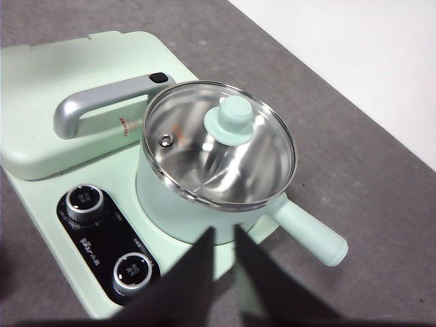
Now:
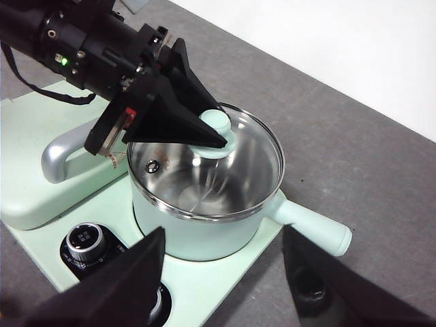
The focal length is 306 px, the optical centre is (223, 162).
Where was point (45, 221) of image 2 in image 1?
[47, 175]
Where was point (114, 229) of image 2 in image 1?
[115, 196]
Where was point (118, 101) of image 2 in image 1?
moved
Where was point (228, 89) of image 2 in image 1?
[246, 80]
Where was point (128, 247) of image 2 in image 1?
[126, 217]
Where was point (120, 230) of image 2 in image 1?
[121, 199]
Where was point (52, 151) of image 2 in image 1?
[68, 106]
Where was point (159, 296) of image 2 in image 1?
[149, 270]
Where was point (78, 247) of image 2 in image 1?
[76, 207]
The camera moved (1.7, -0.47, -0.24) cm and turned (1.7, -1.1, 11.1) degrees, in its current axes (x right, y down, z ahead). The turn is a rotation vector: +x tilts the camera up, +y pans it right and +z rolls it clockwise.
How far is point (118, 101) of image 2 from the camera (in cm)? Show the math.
Match in image 1: it moved, so can't triangulate
Depth by eye: about 22.6 cm
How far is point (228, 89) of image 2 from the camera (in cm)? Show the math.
Match in image 1: (246, 80)
Lens distortion: small
Without the rotation = (246, 80) rotated by (-1.7, 1.1, -11.1) degrees = (236, 86)
Shift in x = 236 - 228 = 8 px, too small to triangulate
Depth by eye: about 62.9 cm
